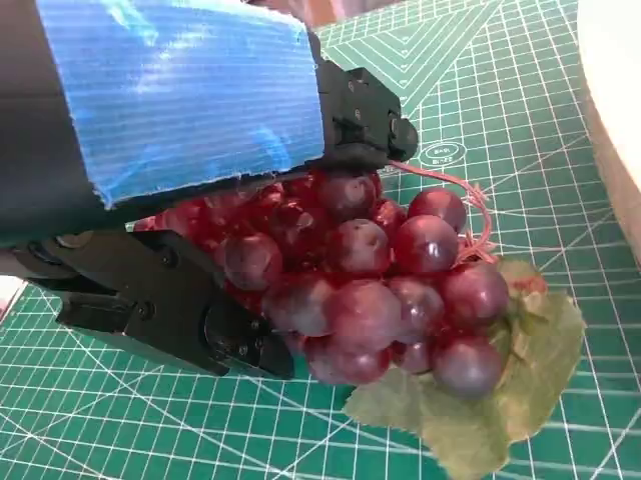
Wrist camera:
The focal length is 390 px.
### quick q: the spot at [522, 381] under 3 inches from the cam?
no

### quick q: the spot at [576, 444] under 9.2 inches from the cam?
yes

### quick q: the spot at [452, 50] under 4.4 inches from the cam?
no

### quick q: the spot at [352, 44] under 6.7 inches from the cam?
no

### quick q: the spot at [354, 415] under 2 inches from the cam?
no

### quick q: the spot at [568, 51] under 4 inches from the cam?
no

